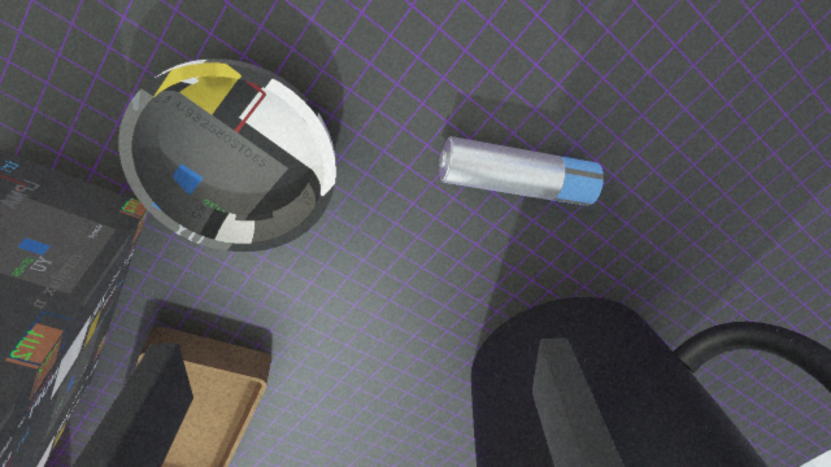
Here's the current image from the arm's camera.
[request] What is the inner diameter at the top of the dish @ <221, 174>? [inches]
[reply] around 2.1 inches
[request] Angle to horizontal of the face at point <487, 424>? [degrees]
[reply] around 84 deg
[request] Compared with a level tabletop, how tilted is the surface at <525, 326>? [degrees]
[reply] around 82 deg
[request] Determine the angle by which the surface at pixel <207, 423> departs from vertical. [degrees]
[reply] around 90 deg
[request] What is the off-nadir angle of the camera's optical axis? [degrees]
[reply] around 34 deg
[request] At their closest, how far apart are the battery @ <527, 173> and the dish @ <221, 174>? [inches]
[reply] around 1.3 inches
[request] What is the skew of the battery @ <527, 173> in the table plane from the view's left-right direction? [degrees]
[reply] around 13 deg
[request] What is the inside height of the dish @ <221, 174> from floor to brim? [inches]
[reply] around 0.4 inches
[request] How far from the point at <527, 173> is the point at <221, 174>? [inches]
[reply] around 3.7 inches
